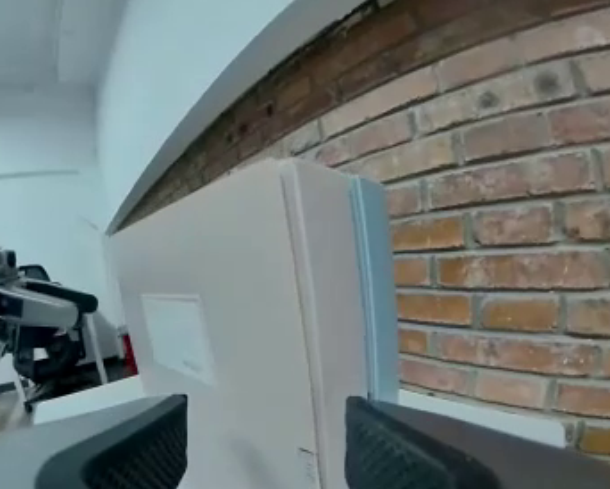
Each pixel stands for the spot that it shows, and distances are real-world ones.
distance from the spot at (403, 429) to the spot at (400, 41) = 543 mm.
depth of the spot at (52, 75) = 1930 mm.
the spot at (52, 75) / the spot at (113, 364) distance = 3268 mm.
